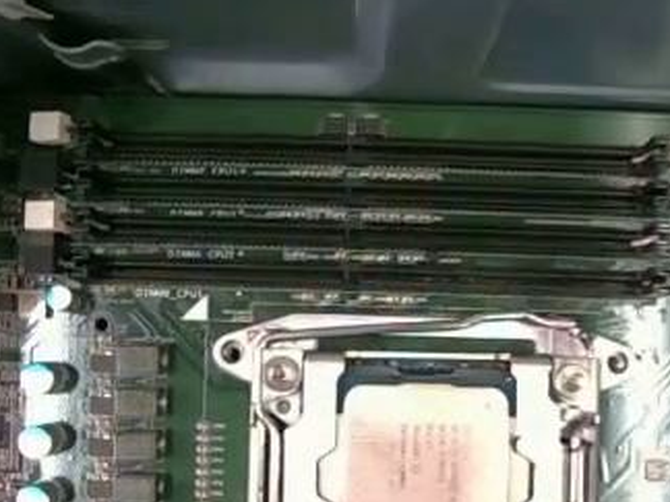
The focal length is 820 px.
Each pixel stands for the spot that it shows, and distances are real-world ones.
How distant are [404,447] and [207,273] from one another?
0.06 m

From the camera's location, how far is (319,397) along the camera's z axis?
190 millimetres

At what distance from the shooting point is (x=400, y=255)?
201mm

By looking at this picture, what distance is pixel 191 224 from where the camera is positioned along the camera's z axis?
200mm

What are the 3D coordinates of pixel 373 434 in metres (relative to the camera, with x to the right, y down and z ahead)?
(0.009, 0.043, 0.188)

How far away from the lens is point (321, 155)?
0.20 metres

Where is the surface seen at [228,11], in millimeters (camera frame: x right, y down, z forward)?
(-21, -47, 171)

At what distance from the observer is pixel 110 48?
18.7 centimetres

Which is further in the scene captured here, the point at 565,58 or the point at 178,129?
the point at 178,129

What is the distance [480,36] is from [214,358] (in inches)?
3.73

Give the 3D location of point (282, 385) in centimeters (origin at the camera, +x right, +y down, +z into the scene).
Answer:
(-1.2, 3.2, 19.1)

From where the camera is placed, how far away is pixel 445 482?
18.6cm

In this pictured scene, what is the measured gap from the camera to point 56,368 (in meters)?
0.19

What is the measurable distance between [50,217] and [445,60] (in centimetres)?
9.4

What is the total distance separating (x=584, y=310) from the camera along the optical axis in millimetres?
199

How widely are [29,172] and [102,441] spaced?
66mm

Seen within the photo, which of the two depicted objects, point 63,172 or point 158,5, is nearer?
point 158,5

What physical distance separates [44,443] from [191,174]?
73 millimetres

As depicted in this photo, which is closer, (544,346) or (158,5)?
(158,5)

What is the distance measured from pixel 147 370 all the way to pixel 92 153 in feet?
0.17

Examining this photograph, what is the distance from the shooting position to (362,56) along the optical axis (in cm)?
18.9
